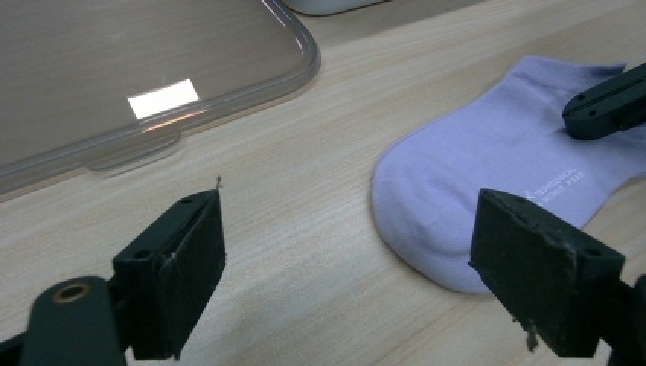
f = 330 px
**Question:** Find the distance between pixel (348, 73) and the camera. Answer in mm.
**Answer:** Somewhere near 204 mm.

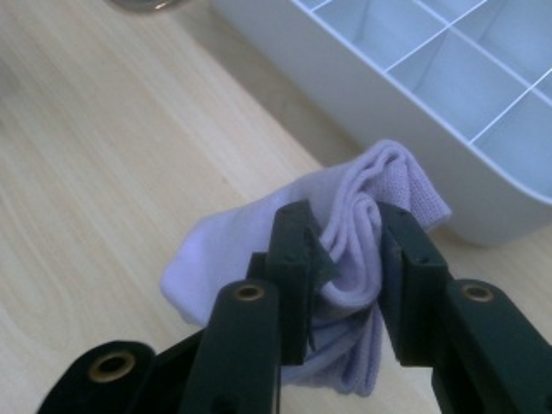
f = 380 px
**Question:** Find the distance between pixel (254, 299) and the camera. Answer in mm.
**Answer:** Somewhere near 65 mm.

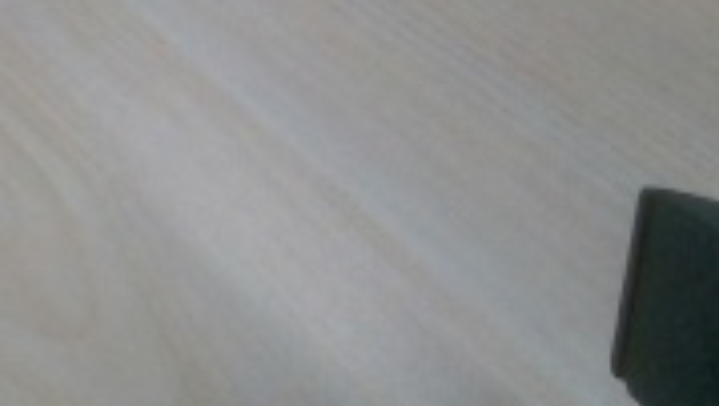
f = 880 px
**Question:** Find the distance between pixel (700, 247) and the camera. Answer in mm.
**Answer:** Somewhere near 90 mm.

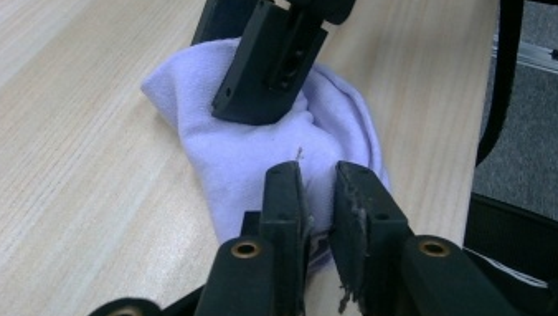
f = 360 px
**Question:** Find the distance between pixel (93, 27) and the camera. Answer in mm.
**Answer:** Somewhere near 174 mm.

